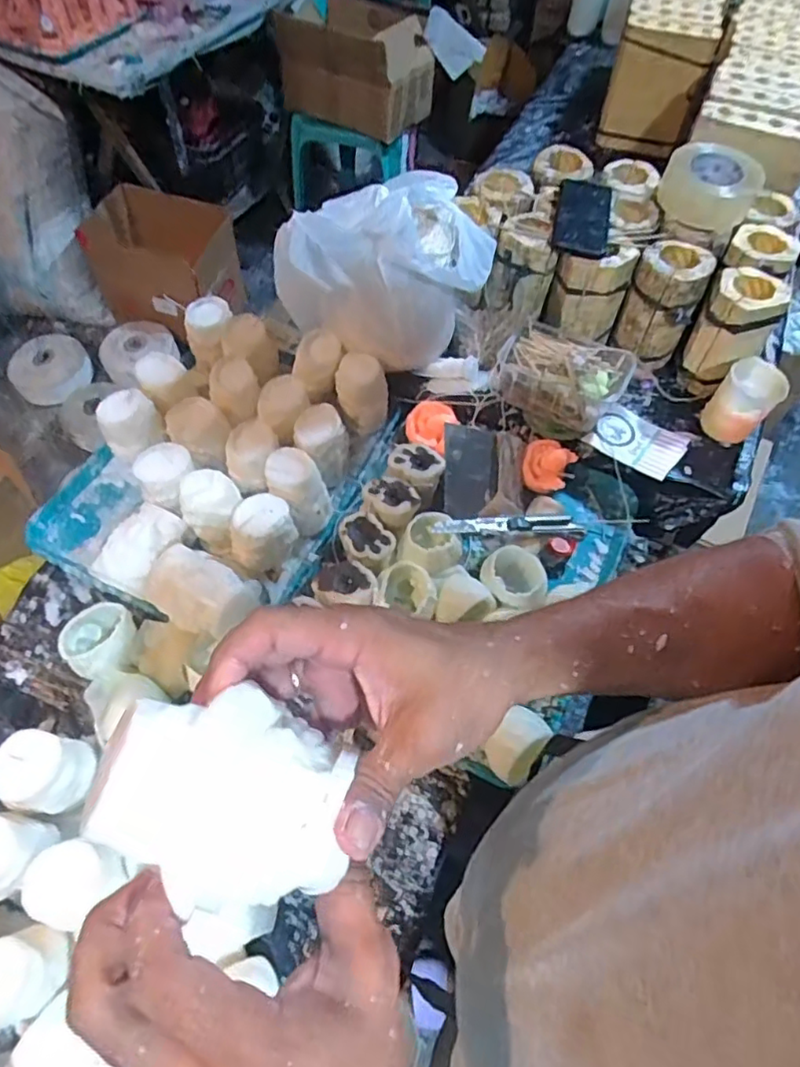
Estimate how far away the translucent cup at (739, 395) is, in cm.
81.9
